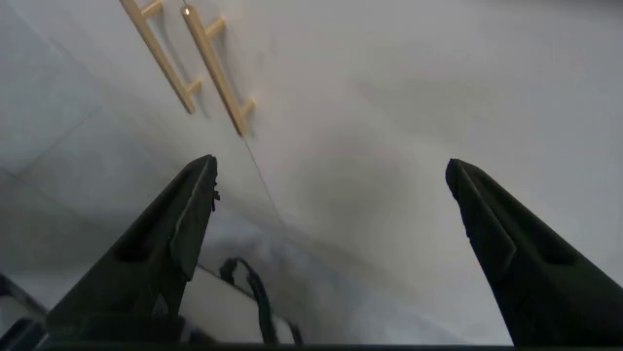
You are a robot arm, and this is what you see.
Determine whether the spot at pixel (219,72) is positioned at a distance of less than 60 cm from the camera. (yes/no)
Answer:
Yes
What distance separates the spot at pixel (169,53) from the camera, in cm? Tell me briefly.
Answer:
Estimated at 32.7 cm.
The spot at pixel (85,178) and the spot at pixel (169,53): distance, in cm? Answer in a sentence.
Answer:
I'd say 53.2 cm.
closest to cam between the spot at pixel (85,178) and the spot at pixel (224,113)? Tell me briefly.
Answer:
Should be the spot at pixel (224,113).
